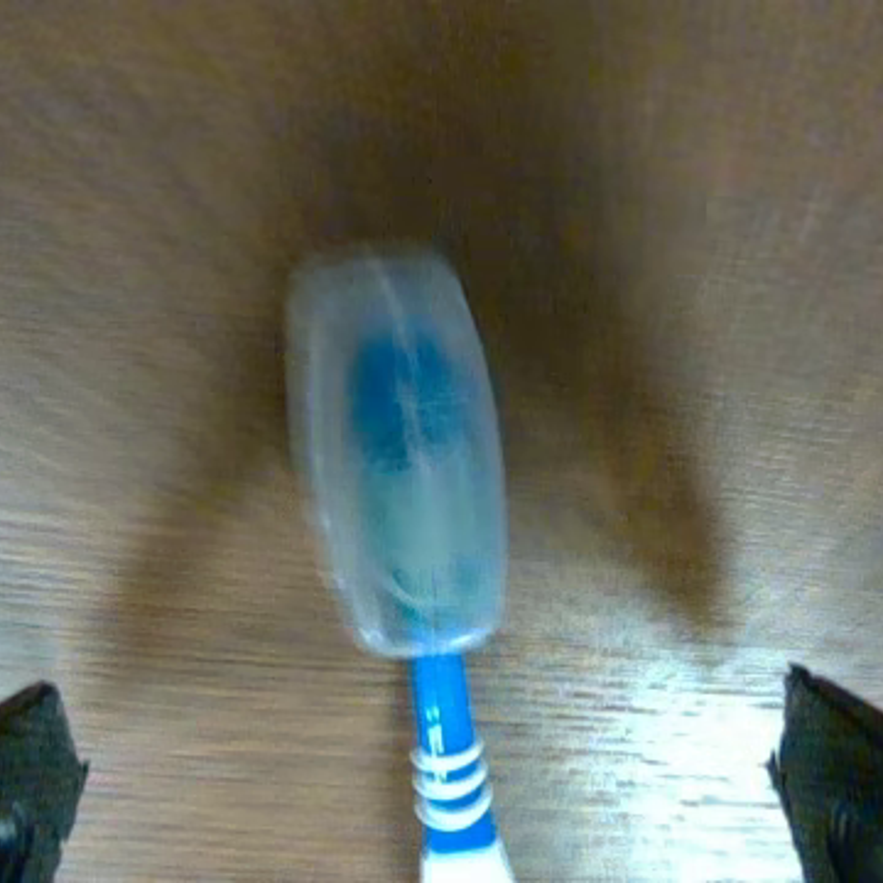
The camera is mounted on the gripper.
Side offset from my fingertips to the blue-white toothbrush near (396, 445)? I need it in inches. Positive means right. -0.1
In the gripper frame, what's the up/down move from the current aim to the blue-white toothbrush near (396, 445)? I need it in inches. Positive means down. -1.4
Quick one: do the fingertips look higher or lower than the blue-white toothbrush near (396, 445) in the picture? lower
